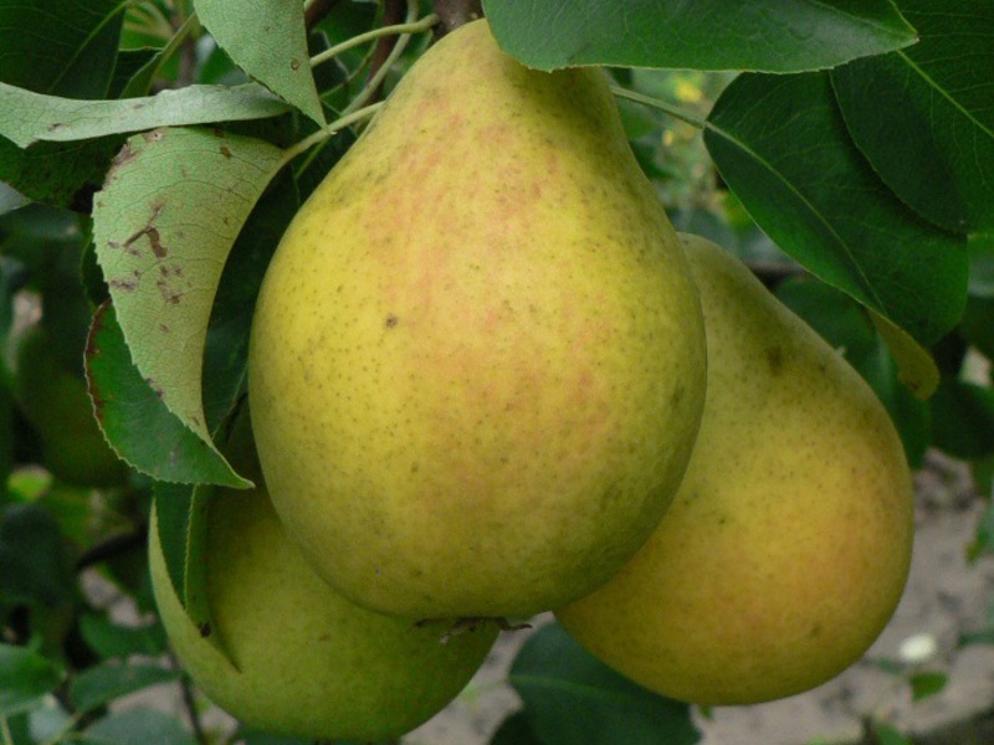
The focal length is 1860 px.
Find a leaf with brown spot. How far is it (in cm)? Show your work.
Location: (175, 250)
Edge pixels: (188, 130), (205, 481)
Size in pixels = √((205 - 188)² + (481 - 130)²) = 351 px
Physical size ≈ 5.9 cm
Distance = focal length · physical size / size in pixels = 1860 · 5.9 / 351 = 31.3 cm
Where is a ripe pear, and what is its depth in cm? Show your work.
Location: (477, 344)
Edge pixels: (447, 612), (487, 26)
Size in pixels = √((487 - 447)² + (612 - 26)²) = 587 px
Physical size ≈ 9.6 cm
Distance = focal length · physical size / size in pixels = 1860 · 9.6 / 587 = 30.4 cm
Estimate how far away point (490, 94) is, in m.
0.32
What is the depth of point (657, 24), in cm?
31.2
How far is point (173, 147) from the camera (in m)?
0.32
